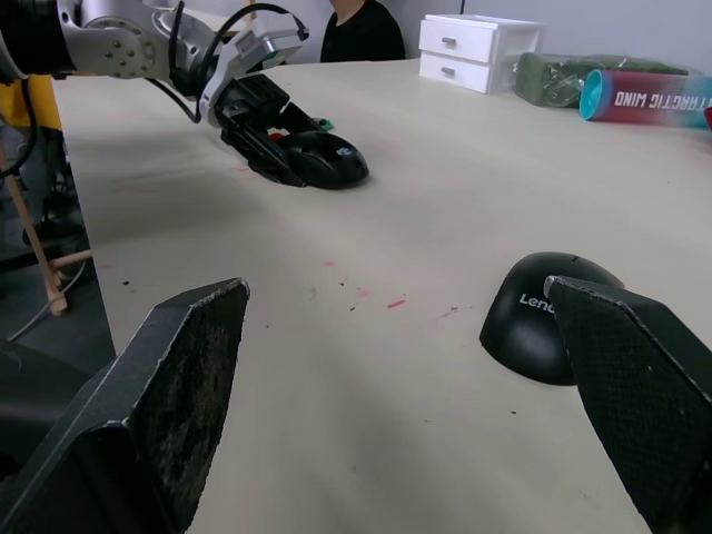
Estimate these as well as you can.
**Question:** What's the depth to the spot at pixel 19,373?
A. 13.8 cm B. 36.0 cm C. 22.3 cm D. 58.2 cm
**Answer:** B. 36.0 cm

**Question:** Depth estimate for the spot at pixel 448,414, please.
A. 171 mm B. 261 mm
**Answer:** A. 171 mm

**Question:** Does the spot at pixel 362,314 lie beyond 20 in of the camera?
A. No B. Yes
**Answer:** A. No

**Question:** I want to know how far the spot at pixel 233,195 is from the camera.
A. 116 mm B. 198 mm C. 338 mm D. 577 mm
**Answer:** C. 338 mm

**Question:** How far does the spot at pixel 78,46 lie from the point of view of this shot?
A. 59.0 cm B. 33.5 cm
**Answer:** B. 33.5 cm

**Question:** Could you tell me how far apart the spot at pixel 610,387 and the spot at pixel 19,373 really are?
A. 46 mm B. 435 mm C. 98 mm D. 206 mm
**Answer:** B. 435 mm

